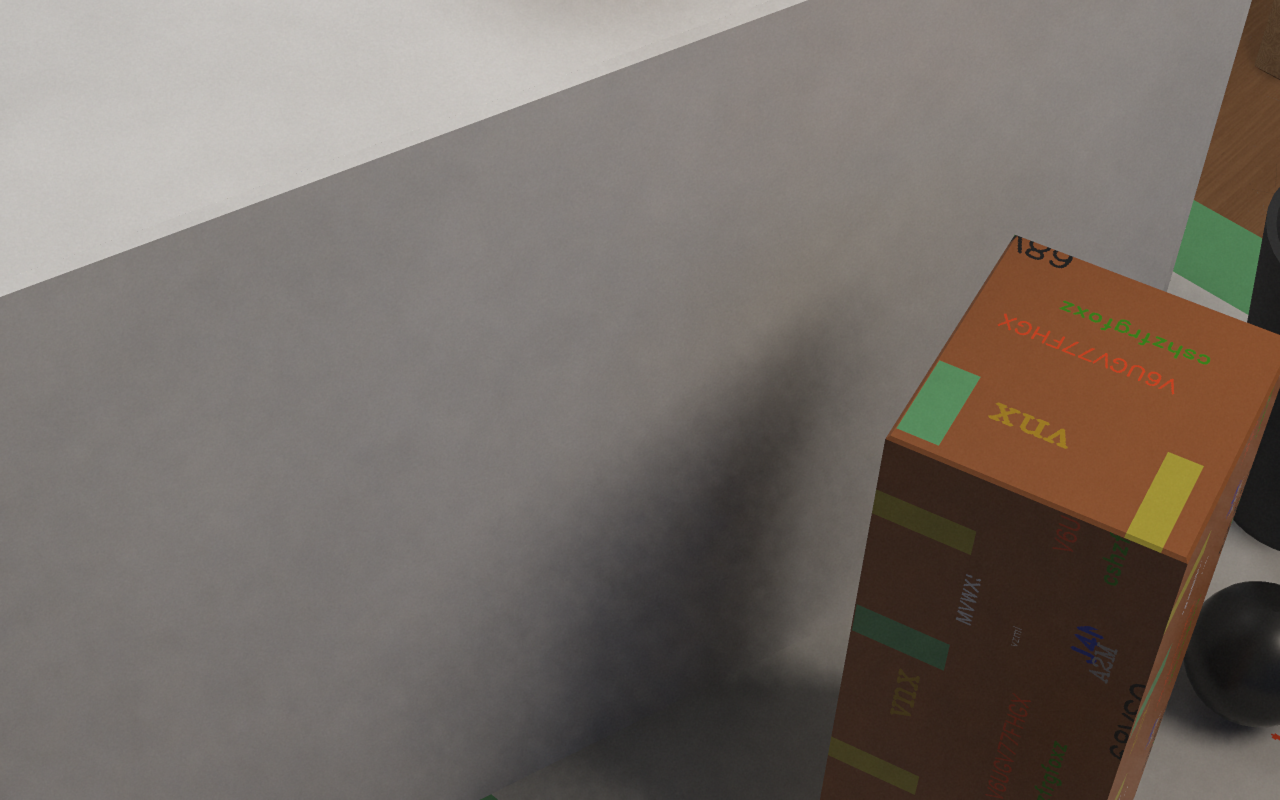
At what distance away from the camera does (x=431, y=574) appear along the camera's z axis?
59.0 centimetres

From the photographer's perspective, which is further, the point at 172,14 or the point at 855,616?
the point at 855,616

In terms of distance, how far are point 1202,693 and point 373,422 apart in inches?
11.18

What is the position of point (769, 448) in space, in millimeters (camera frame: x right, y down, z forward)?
(35, 13, 638)

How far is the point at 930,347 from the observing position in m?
0.650

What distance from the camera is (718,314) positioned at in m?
0.585

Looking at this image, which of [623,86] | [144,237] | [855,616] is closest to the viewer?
[144,237]

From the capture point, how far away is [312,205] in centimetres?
48.1

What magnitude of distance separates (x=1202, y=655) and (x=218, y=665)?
0.290 metres

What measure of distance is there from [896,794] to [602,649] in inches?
3.83

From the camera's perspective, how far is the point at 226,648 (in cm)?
56.3

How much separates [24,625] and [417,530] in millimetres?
100

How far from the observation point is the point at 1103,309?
1.809 ft

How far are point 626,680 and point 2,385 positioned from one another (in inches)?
10.13

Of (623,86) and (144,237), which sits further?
(623,86)

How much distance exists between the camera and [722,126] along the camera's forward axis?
21.16 inches

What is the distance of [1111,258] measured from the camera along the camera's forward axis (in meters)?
0.673

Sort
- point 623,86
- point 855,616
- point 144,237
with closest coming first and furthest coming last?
point 144,237
point 623,86
point 855,616

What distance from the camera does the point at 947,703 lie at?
1.878ft

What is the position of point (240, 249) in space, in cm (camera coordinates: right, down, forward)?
(-8.1, -3.0, 47.8)

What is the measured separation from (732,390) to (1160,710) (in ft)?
0.474

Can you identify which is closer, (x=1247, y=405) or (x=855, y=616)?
(x=1247, y=405)

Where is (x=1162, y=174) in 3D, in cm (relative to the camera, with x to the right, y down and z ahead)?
(14.5, -6.3, 65.8)
